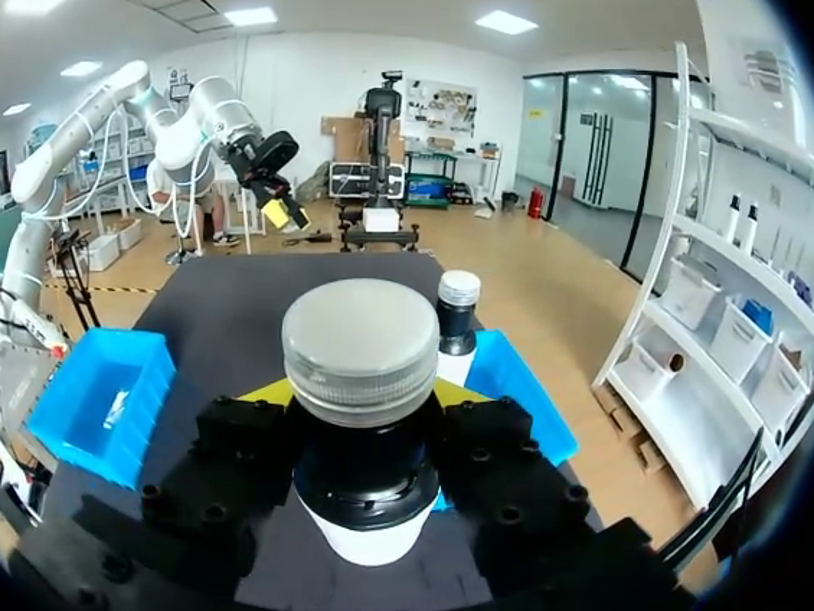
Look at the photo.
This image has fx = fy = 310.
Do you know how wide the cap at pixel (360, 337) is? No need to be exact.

0.04 m

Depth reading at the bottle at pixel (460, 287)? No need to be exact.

0.28 m

